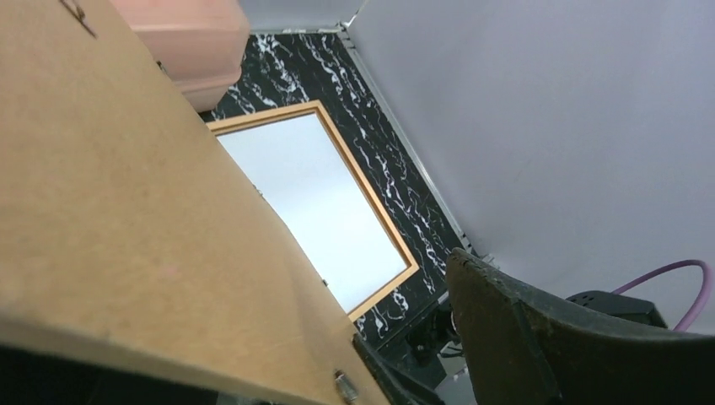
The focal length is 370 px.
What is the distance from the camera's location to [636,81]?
652 millimetres

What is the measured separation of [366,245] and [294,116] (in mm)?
313

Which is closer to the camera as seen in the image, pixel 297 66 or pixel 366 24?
pixel 297 66

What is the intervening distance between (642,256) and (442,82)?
22.75 inches

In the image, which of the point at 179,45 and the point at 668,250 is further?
the point at 668,250

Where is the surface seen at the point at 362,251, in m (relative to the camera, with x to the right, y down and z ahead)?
(0.025, 0.093, 0.744)

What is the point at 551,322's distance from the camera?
2.78 inches

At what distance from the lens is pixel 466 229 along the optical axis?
990mm

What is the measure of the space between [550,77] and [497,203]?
310 mm

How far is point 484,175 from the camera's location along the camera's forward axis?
908 millimetres

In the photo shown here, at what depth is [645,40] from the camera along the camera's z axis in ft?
2.06

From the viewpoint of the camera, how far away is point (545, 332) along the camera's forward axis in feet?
0.23

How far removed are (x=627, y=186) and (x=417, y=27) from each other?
1.926 ft

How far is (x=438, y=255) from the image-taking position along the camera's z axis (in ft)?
2.85

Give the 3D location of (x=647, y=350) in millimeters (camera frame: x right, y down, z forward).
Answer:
(39, 19, 47)

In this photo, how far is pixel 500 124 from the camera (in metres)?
0.84

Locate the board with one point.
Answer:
(126, 211)

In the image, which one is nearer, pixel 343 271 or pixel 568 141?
pixel 343 271
